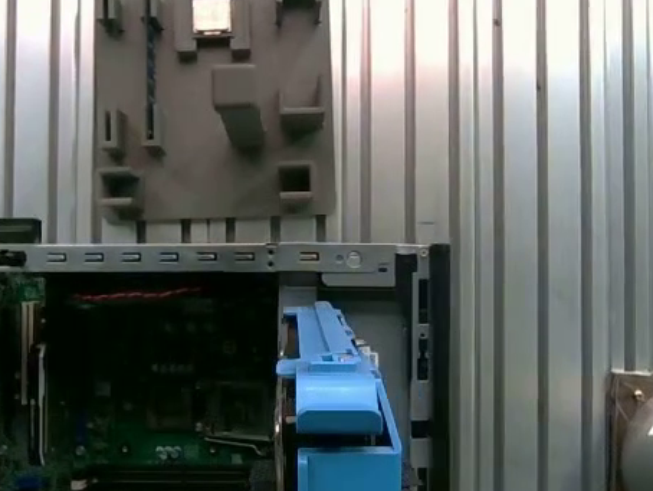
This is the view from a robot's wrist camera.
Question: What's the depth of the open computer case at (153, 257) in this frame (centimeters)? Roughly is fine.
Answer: 33 cm

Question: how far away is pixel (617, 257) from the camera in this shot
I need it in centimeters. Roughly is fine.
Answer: 53 cm

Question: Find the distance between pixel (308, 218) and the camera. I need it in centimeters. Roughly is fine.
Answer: 51 cm

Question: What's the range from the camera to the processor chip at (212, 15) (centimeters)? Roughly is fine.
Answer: 49 cm

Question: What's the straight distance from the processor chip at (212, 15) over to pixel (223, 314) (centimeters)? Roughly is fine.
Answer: 26 cm

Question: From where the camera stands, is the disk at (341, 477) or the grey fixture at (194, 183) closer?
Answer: The disk

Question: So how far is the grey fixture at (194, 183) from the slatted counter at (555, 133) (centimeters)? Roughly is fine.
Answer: 33 cm

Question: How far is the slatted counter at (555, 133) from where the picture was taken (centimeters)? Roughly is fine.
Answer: 53 cm

